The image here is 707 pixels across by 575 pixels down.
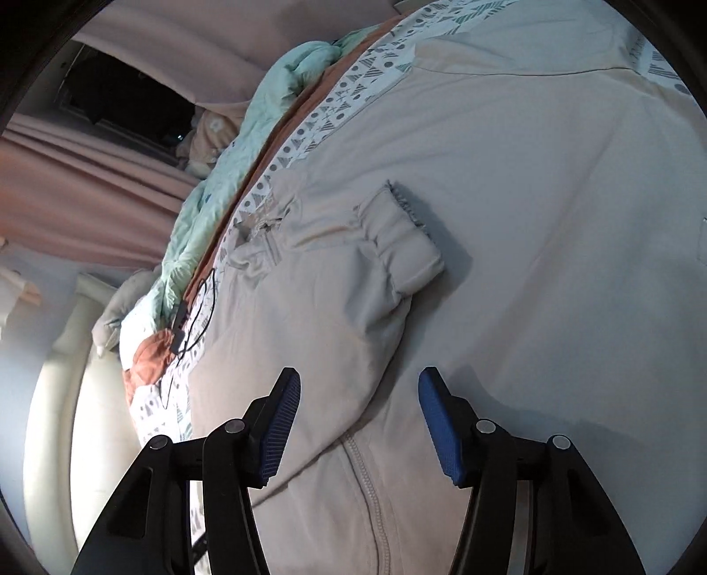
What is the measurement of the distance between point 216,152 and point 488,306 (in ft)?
4.57

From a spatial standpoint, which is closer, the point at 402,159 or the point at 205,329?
the point at 402,159

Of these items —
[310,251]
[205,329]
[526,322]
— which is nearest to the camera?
[526,322]

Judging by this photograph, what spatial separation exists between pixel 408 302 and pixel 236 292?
307mm

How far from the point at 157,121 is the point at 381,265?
187.4cm

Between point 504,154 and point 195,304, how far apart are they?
707 mm

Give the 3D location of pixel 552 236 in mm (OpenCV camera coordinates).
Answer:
(95, -33, 106)

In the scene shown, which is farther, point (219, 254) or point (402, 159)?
point (219, 254)

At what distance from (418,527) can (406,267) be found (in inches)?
5.70

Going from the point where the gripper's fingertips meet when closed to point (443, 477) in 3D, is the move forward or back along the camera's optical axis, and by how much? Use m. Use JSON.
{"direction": "back", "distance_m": 0.024}

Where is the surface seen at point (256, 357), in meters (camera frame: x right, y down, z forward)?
(-0.112, 0.058, 0.283)

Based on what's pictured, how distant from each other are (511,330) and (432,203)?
0.351 ft

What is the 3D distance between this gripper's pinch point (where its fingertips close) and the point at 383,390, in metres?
0.03

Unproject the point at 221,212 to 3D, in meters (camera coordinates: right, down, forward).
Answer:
(-0.415, -0.281, 0.725)

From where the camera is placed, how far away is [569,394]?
0.260 ft

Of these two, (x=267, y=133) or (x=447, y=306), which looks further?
(x=267, y=133)

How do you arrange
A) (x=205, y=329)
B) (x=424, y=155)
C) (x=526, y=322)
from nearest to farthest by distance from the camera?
1. (x=526, y=322)
2. (x=424, y=155)
3. (x=205, y=329)

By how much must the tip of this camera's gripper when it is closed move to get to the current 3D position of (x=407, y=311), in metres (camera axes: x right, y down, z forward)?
(0.028, -0.032, 0.030)

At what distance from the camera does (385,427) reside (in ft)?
0.47

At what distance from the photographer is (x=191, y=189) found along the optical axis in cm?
109.6

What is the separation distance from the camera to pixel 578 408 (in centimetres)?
7.5

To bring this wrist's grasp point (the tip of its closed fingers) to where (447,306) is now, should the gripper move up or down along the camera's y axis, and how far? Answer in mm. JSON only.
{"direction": "up", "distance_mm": 36}

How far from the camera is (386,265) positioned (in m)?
0.17

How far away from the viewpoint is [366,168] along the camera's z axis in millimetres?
258

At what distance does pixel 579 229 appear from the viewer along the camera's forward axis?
0.09 meters

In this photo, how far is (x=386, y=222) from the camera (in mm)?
178

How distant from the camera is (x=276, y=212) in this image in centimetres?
37.3
